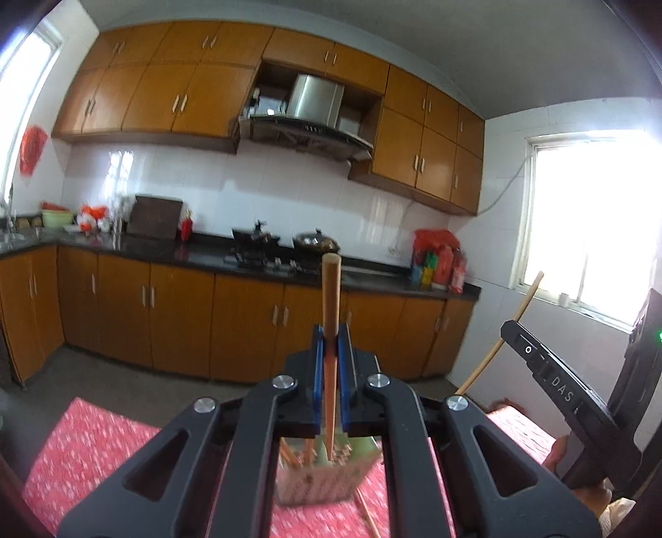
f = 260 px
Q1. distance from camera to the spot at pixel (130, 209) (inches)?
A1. About 54.9 inches.

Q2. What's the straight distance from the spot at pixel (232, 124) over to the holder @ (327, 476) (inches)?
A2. About 64.4 inches.

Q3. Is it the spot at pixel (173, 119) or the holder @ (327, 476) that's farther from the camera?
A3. The spot at pixel (173, 119).

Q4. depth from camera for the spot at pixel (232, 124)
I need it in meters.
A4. About 1.268 meters.

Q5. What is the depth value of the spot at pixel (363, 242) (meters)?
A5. About 2.084 meters.

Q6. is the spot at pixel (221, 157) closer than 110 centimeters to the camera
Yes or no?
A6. No.

